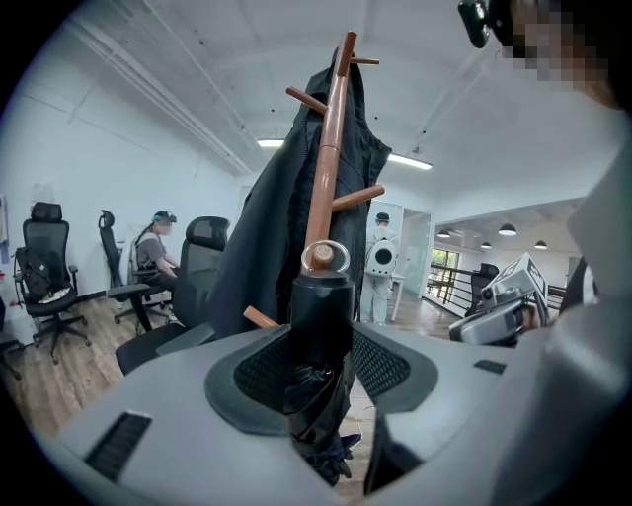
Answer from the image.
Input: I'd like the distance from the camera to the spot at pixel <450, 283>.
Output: 118.3 inches.
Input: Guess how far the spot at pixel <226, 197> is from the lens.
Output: 137.5 inches.
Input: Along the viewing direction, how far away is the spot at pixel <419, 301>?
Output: 128.5 inches.
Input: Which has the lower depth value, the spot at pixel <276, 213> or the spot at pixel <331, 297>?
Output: The spot at pixel <331, 297>.
